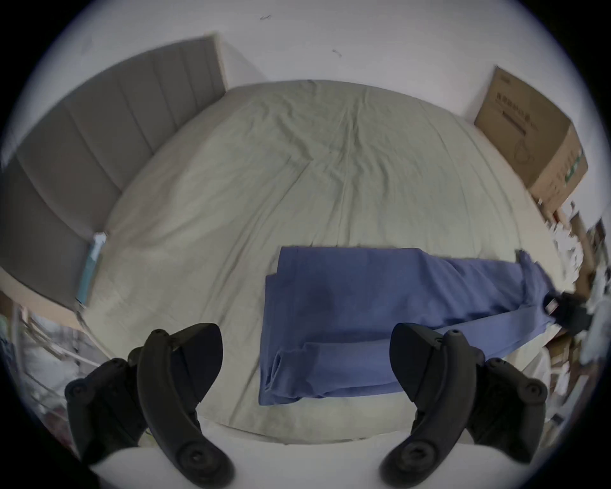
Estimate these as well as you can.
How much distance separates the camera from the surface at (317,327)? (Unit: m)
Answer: The depth is 0.170 m.
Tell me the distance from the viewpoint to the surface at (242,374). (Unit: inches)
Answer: I'd say 5.8 in.
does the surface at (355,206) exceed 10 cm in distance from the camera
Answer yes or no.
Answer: yes
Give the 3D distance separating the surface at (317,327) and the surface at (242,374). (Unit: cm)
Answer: It's about 9.3 cm.
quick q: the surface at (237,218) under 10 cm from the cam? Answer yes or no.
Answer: no
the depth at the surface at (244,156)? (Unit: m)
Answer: I'd estimate 0.306 m.
